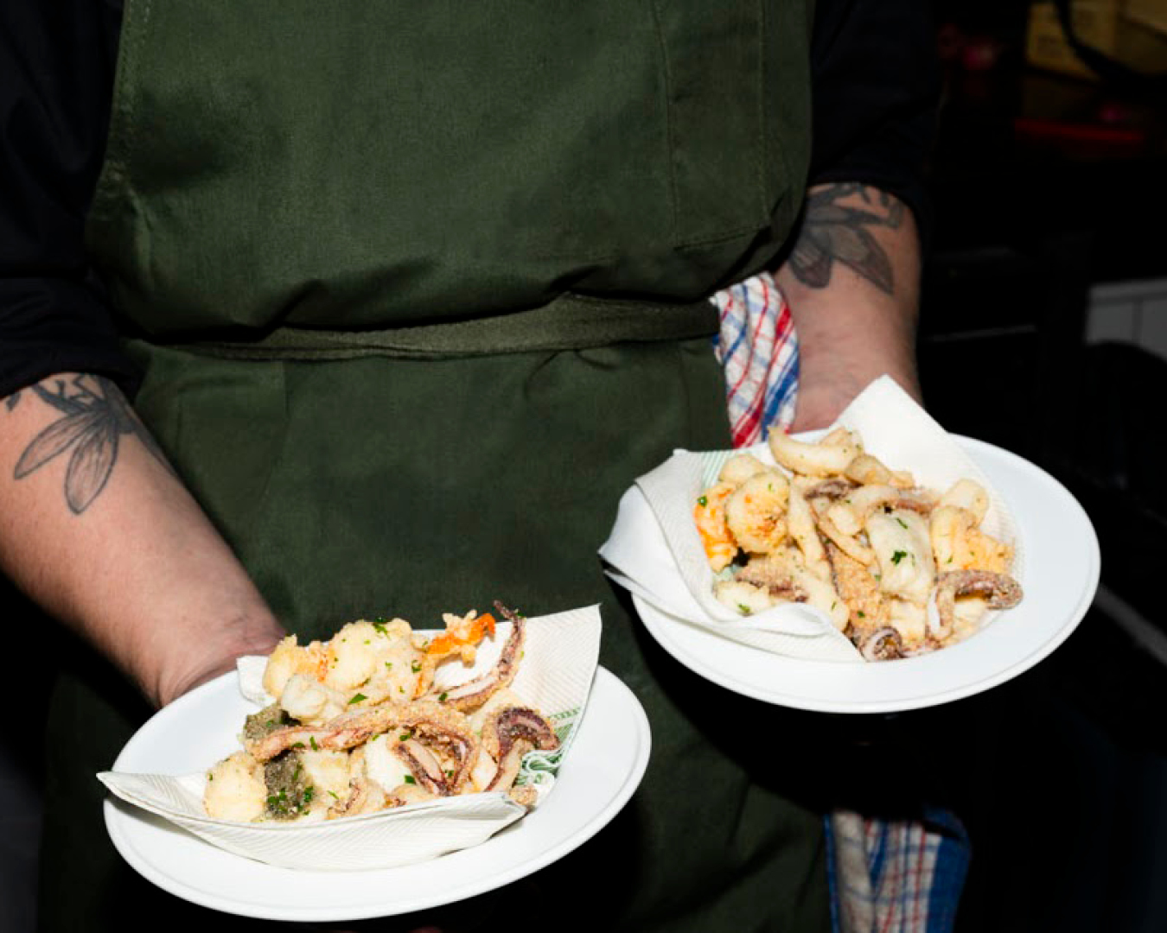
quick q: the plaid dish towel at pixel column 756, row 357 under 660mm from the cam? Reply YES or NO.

NO.

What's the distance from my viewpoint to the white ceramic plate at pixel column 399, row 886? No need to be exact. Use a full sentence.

The distance from the camera to the white ceramic plate at pixel column 399, row 886 comes out to 925mm.

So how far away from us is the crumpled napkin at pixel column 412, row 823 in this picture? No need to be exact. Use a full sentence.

The crumpled napkin at pixel column 412, row 823 is at a depth of 922mm.

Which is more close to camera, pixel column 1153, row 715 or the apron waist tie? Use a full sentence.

Depth-wise, of pixel column 1153, row 715 and the apron waist tie, the nearer is the apron waist tie.

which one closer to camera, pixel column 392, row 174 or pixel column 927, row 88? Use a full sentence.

Of pixel column 392, row 174 and pixel column 927, row 88, the lower depth value goes to pixel column 392, row 174.

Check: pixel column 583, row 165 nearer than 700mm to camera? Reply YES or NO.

NO.

